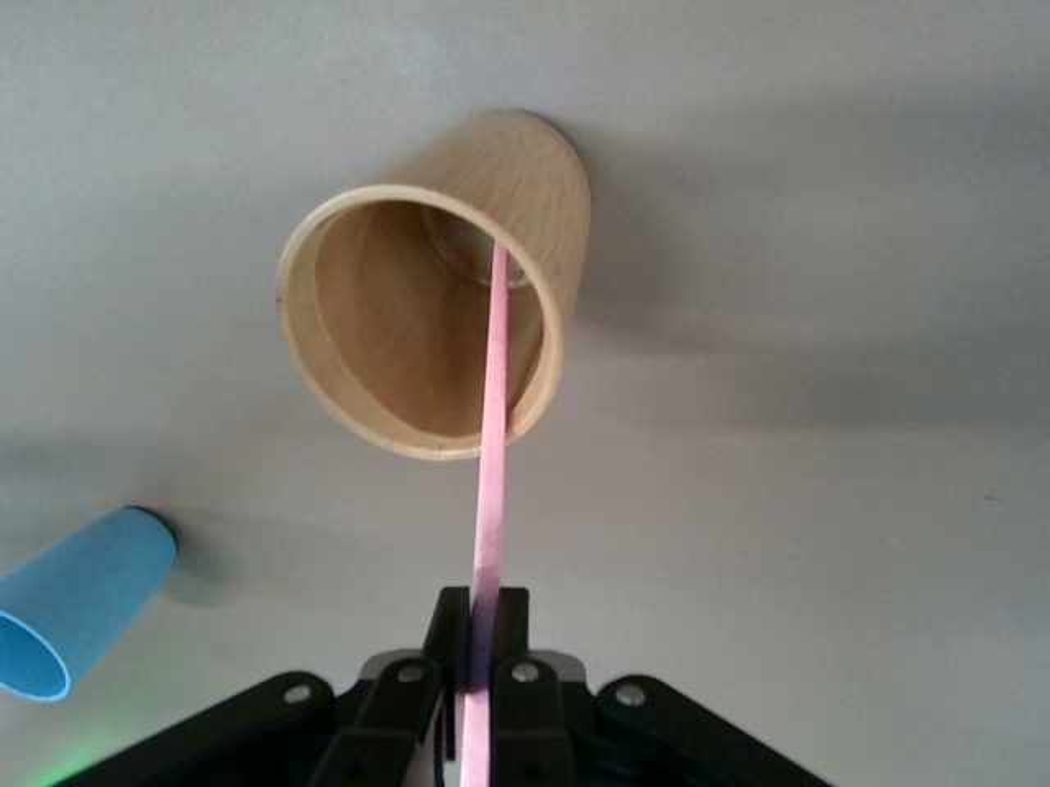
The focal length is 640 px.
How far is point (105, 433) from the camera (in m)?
0.408
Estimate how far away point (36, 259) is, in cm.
35.3
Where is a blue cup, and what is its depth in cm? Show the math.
Pixel: (71, 599)
Edge pixels: (30, 559), (118, 635)
Span in the image = sqrt((118 - 30)^2 + (635 - 559)^2) = 116 px
Real span ≈ 7.0 cm
Depth = focal length * real span / span in the image = 640 * 7.0 / 116 = 38.6 cm
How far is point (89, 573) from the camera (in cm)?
38.7
